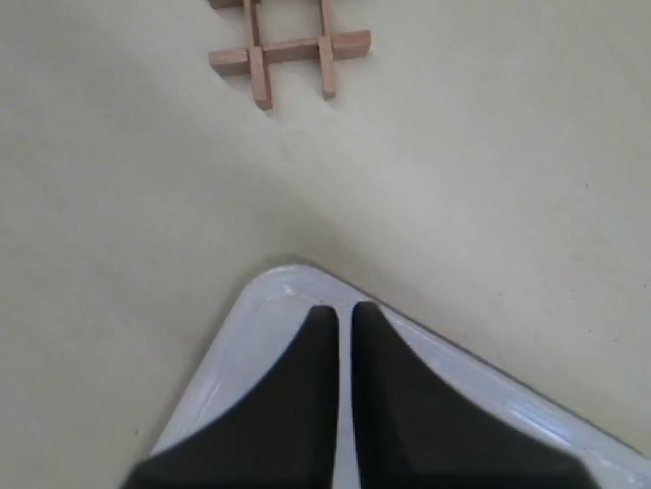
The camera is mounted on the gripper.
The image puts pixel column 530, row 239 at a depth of 10.5 inches.
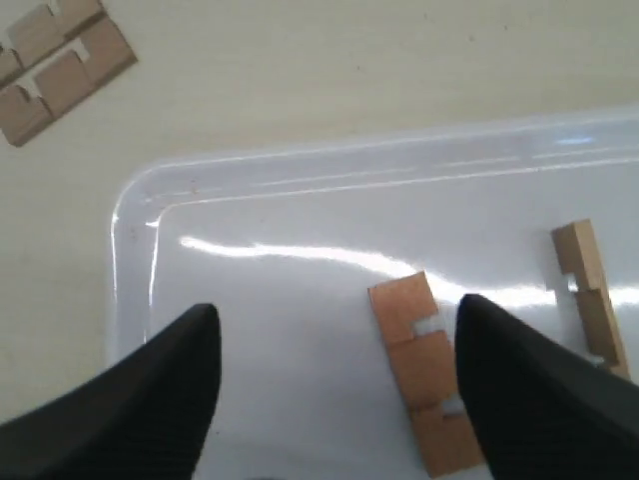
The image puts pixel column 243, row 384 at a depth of 8.5 inches.
